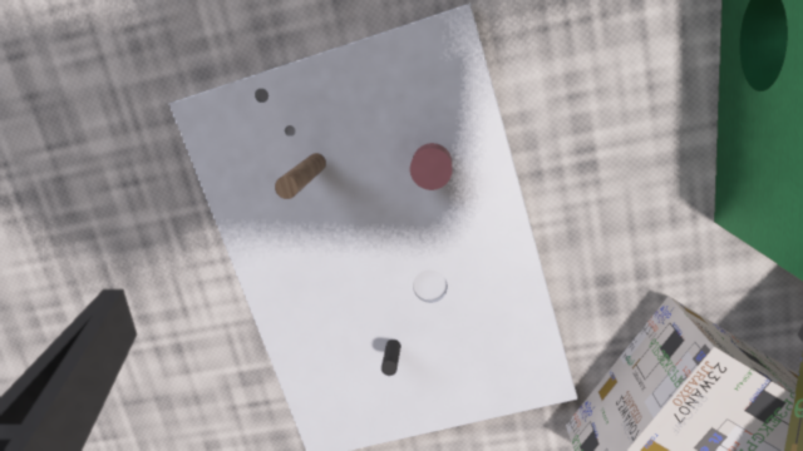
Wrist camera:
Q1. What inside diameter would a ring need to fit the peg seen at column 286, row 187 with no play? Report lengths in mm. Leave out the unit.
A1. 8

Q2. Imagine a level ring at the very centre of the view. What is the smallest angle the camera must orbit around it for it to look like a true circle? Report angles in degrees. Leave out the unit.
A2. 16

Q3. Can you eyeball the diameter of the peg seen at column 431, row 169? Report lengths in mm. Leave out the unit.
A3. 17

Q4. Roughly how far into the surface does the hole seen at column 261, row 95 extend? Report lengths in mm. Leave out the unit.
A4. 6

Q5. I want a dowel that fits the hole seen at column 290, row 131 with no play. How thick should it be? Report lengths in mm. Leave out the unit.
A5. 5

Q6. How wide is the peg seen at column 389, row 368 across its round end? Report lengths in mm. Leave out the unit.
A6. 7

